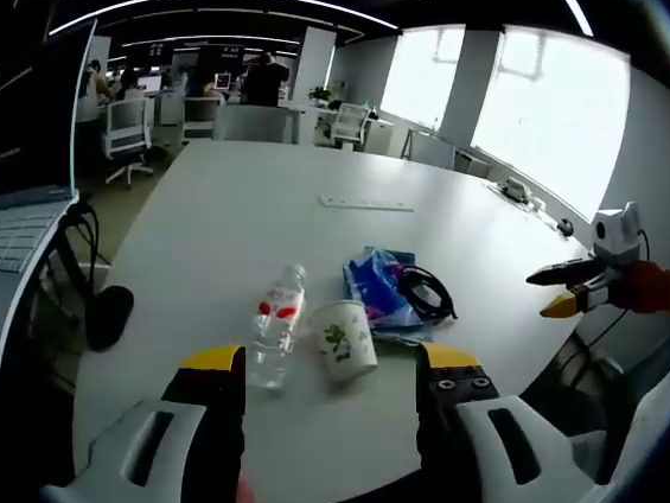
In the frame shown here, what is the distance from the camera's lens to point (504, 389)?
0.890 feet

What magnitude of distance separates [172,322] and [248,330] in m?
0.104

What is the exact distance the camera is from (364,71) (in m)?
4.264

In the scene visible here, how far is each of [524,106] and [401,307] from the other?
2971 mm

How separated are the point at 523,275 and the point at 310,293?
595 millimetres

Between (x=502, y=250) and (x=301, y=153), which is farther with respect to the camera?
(x=301, y=153)

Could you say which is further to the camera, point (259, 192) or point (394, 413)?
point (259, 192)

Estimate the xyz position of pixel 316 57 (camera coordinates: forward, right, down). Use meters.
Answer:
(4.422, -0.415, -4.366)

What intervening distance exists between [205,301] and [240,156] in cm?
66.4

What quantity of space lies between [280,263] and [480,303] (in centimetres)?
38.8

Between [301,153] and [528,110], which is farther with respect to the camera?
[528,110]

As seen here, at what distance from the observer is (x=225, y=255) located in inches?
15.43

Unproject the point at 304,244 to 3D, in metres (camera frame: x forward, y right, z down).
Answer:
(0.465, -0.057, -0.012)

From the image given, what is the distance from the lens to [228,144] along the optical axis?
0.910 m

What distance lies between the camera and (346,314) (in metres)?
0.272

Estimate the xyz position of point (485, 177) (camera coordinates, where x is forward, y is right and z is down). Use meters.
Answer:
(2.338, 1.679, -0.801)

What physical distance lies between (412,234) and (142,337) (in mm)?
579

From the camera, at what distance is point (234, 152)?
32.79 inches

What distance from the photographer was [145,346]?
0.732 feet

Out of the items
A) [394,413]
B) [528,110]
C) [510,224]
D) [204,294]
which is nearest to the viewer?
[394,413]

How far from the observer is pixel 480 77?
2113 mm

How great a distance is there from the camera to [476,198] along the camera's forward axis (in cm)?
105.0

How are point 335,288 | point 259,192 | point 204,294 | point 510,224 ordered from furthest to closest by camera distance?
1. point 510,224
2. point 259,192
3. point 335,288
4. point 204,294
